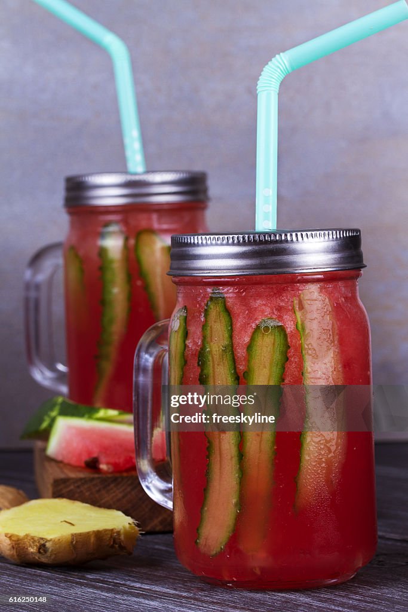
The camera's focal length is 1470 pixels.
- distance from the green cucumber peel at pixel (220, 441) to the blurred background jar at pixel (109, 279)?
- From the green cucumber peel at pixel (220, 441) to the blurred background jar at pixel (109, 279) it is 15.8 cm.
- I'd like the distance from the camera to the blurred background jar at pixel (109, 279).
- In this image, the depth of the blurred background jar at pixel (109, 279) is roughly 68.1 cm.
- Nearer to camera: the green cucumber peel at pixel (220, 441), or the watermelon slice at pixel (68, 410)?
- The nearer to the camera, of the green cucumber peel at pixel (220, 441) and the watermelon slice at pixel (68, 410), is the green cucumber peel.
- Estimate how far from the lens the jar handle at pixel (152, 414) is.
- The jar handle at pixel (152, 414) has a depth from the camera of 59.2 cm.
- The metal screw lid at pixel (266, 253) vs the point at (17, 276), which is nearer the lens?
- Comparing the metal screw lid at pixel (266, 253) with the point at (17, 276), the nearer to the camera is the metal screw lid at pixel (266, 253).
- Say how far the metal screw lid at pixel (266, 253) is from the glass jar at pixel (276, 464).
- In the real scene, the metal screw lid at pixel (266, 253) and the glass jar at pixel (276, 464) are separated by 7.8 cm, point to point.
